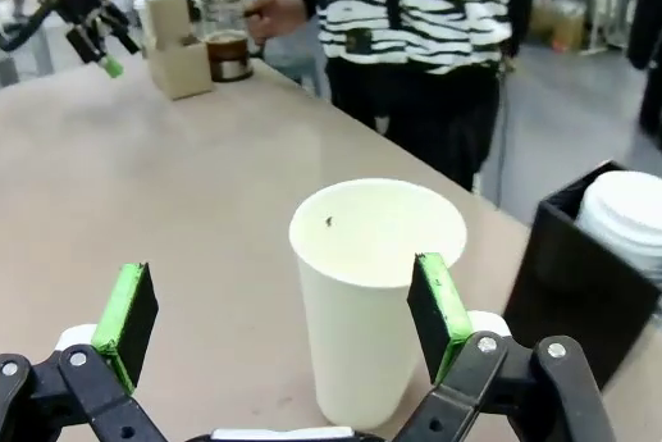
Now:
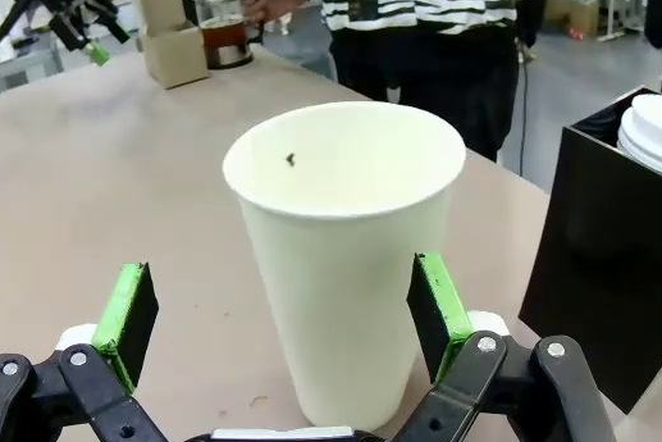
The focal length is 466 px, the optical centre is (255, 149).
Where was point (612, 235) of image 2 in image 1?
[567, 285]
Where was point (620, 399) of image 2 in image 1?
hidden
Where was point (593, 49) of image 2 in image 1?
[575, 62]
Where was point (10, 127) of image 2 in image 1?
[18, 128]
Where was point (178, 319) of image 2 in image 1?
[207, 330]
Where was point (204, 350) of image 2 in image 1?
[232, 358]
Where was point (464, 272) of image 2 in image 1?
hidden
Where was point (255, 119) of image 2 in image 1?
[260, 140]
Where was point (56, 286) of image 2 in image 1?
[90, 297]
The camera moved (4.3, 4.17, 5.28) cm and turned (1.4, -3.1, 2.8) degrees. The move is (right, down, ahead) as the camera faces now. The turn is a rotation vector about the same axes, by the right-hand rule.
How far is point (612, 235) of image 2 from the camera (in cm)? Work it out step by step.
Match in image 1: (567, 285)
Lens distortion: too large to triangulate
Depth ≈ 18.1 cm
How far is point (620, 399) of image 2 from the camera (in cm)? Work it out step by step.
Match in image 1: hidden, so can't triangulate
Depth ≈ 18.0 cm
